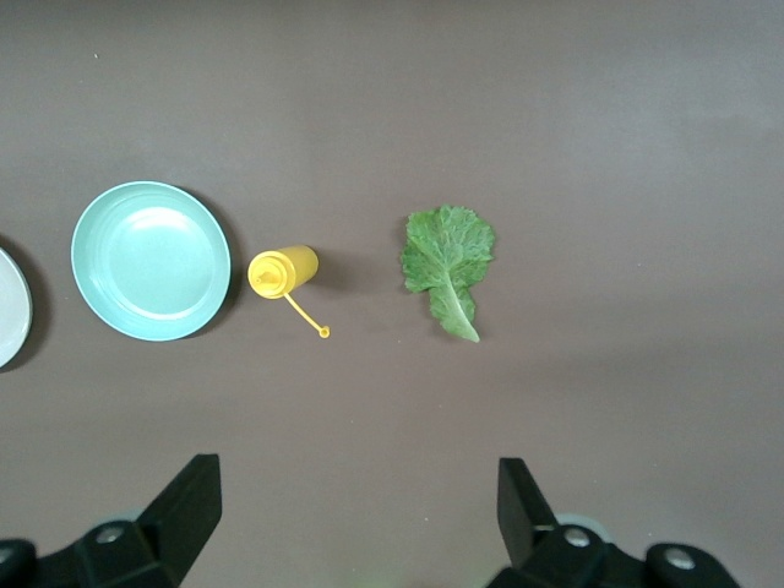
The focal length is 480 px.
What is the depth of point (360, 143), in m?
0.581
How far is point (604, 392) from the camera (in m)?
0.632
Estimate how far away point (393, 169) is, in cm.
58.7
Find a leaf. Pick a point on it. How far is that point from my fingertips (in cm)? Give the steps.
Where the fingertips would meet: at (363, 468), depth: about 16.4 cm
Leaf: at (447, 251), depth: about 58.5 cm
Forward = object depth - fingertip depth = 58.5 - 16.4 = 42.1 cm
Right of the fingertips: about 7.6 cm
Down from the fingertips: about -11.4 cm
Distance = sqrt(forward^2 + right^2 + down^2) = sqrt(42.1^2 + 7.6^2 + (-11.4)^2) = 44.3 cm
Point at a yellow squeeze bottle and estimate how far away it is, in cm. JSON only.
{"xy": [276, 272], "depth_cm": 45.7}
